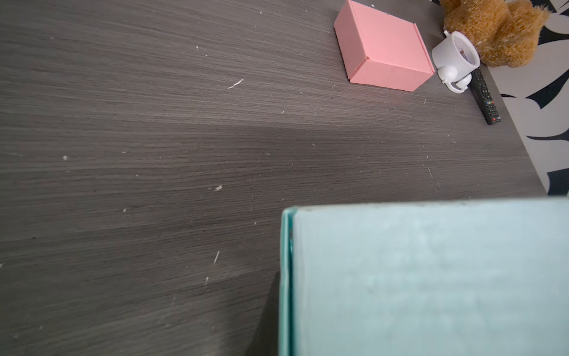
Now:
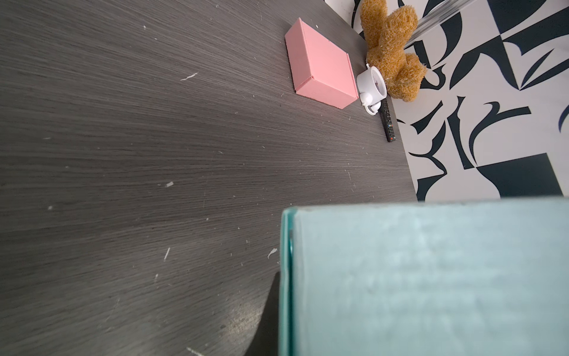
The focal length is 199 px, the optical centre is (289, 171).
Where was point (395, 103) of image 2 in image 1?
[496, 73]
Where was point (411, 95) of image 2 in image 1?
[523, 55]
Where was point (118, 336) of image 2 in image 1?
[173, 334]
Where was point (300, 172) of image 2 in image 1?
[360, 170]
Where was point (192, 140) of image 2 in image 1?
[239, 144]
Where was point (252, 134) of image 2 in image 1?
[301, 132]
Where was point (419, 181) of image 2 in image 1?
[550, 174]
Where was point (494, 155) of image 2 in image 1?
out of view
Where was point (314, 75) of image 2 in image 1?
[369, 55]
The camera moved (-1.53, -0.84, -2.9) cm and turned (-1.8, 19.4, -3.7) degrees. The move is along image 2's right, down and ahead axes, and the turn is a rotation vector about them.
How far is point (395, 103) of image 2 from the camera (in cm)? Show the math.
In image 1: (496, 73)
Lens distortion: small, but non-square pixels can throw off triangulation
Depth by eye ≈ 77.4 cm
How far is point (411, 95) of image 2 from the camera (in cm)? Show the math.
In image 1: (523, 55)
Lens distortion: small, but non-square pixels can throw off triangulation
Depth by eye ≈ 64.2 cm
